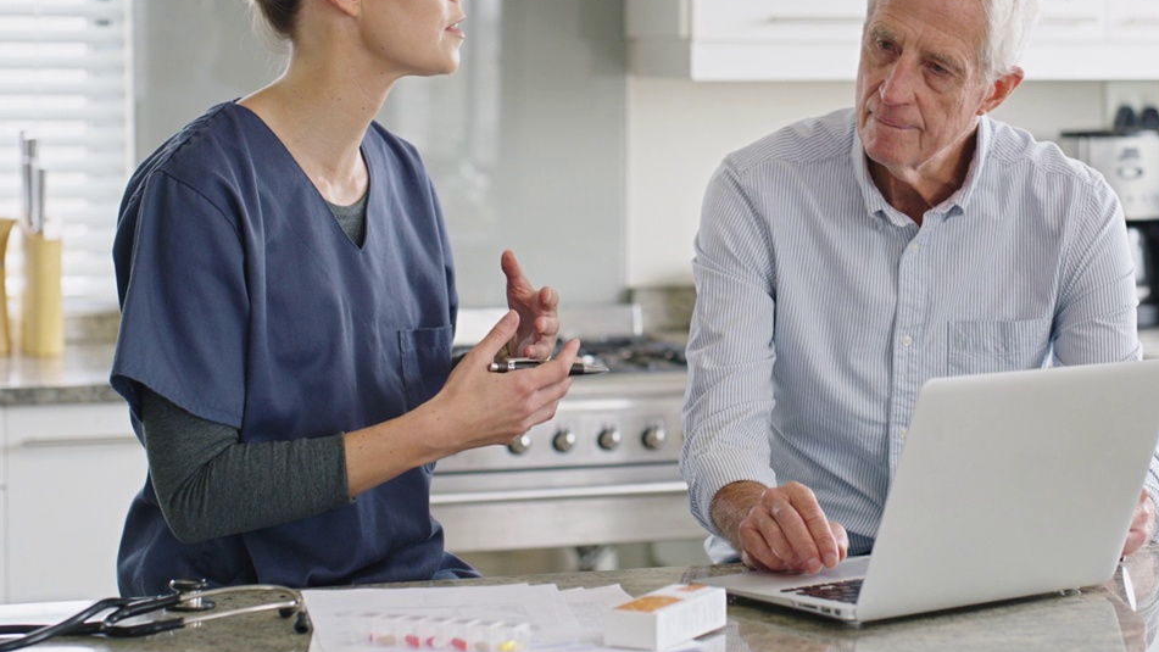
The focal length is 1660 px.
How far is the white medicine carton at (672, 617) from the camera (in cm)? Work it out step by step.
Edge pixels: (603, 643), (727, 596)
Real size: about 10.9 cm
Apparent size = sqrt((727 - 603)^2 + (643 - 596)^2) = 133 px
Depth = focal length * real size / apparent size = 1660 * 10.9 / 133 = 136.0 cm
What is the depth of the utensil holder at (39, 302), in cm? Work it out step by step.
Edge pixels: (39, 234), (42, 358)
Real size: about 23.5 cm
Apparent size = sqrt((42 - 39)^2 + (358 - 234)^2) = 124 px
Depth = focal length * real size / apparent size = 1660 * 23.5 / 124 = 314.6 cm
